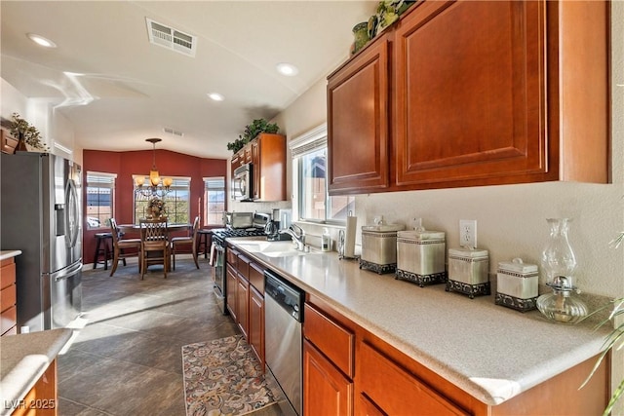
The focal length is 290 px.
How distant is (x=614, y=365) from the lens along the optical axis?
0.86 metres

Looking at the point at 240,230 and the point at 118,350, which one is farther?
the point at 240,230

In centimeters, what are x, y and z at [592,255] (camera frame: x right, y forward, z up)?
(92, 94, -16)

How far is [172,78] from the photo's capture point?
123 inches

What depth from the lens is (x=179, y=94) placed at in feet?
11.7

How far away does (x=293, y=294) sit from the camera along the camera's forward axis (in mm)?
1504

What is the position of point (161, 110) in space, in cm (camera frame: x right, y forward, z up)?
(-222, 421, 143)

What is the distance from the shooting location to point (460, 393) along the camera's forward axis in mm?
681

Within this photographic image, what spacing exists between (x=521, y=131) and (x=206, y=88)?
3.26 meters

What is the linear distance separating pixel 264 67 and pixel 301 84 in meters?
0.41

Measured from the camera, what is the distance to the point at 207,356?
246 centimetres

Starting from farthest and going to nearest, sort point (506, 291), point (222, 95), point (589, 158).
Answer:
point (222, 95)
point (506, 291)
point (589, 158)

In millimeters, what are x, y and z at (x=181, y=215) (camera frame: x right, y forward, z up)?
(-3309, 7273, -198)

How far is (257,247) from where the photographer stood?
2.65m

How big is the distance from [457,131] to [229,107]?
133 inches

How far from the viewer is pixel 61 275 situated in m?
2.74

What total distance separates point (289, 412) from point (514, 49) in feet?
6.32

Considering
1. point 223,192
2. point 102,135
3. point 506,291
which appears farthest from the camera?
point 223,192

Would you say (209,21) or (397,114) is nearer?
(397,114)

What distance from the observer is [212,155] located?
23.8ft

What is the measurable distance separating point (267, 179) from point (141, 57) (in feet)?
5.60

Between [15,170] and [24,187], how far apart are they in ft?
0.53

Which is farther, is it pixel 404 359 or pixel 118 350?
pixel 118 350
